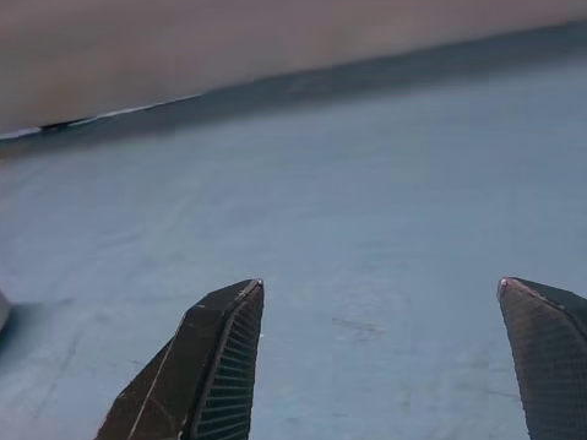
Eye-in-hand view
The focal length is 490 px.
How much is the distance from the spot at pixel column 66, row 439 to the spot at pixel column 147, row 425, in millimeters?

186mm

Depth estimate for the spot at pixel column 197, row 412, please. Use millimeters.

64mm

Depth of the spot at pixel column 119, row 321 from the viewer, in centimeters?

27.7cm

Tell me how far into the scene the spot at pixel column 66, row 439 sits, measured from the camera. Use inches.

8.4in

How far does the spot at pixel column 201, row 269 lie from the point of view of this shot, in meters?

0.295m

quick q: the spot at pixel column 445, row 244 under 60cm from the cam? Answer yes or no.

yes

